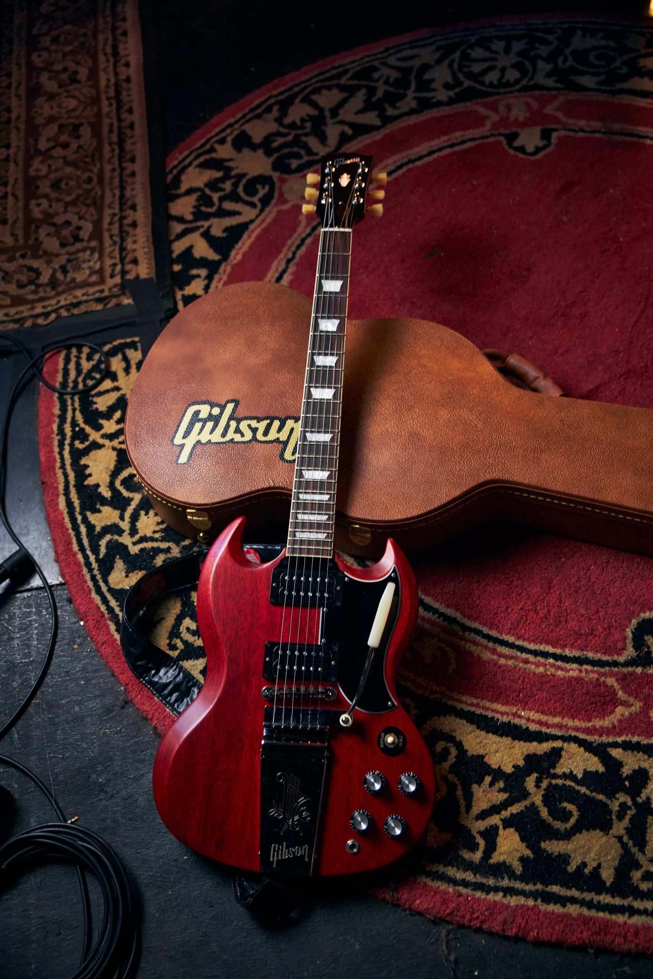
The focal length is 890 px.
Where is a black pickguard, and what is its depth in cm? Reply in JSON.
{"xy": [356, 637], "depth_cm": 112.2}
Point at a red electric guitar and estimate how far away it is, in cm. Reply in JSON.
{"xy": [305, 648], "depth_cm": 111.3}
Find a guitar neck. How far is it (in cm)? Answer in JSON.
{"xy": [322, 404], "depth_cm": 125.8}
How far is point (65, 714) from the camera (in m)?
1.28
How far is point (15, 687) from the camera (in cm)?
130.8
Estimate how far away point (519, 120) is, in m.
1.77
